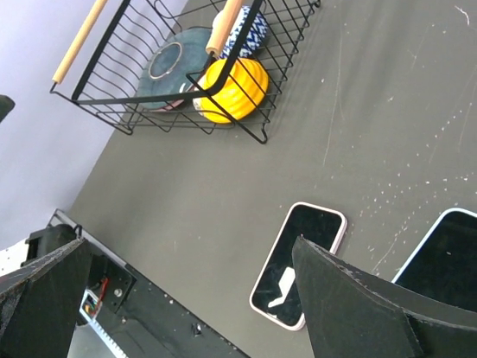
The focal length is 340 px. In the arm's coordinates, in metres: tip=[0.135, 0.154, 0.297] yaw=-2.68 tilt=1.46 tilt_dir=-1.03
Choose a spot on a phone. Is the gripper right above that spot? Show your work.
Phone: at (274, 296)
Spot straight below the gripper: (362, 338)
Gap right in the image ≈ -0.087 m
Gap up in the image ≈ 0.058 m
Image right, in the arm's axes = (cos(yaw), sin(yaw)) = (cos(-2.68), sin(-2.68)) = (-0.895, -0.445)
Image up, in the arm's axes = (-sin(yaw), cos(yaw)) = (0.445, -0.895)
Move = gap right × image right + gap up × image up = -0.087 × (-0.895, -0.445) + 0.058 × (0.445, -0.895) = (0.104, -0.013) m
Goal = tip + move = (0.135, 0.154) + (0.104, -0.013) = (0.239, 0.141) m
Distance to move = √(0.104² + (-0.013)²) = 0.105 m
Lined up (within 0.02 m)? 0.105 ≥ 0.02, so no
